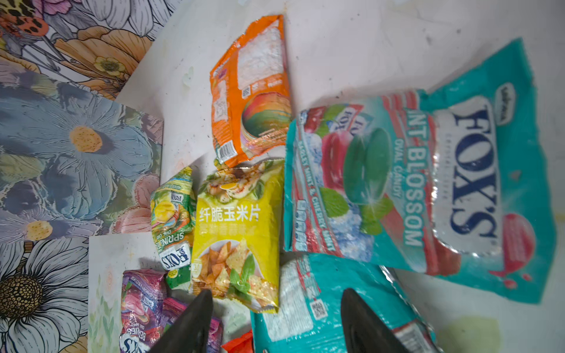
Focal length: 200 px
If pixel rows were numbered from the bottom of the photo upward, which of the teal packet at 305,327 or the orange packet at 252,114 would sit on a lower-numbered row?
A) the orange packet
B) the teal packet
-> B
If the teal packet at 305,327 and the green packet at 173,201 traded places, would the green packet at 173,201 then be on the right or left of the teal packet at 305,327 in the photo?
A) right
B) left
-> A
